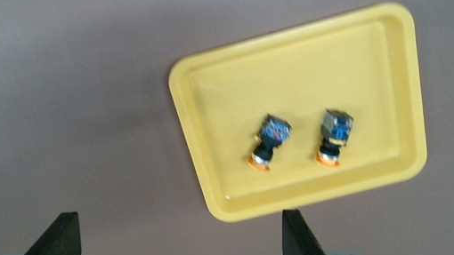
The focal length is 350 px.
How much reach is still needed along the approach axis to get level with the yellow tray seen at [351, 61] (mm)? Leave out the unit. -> 330
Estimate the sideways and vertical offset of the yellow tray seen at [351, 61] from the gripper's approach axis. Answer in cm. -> 22.2 to the right / 6.5 up
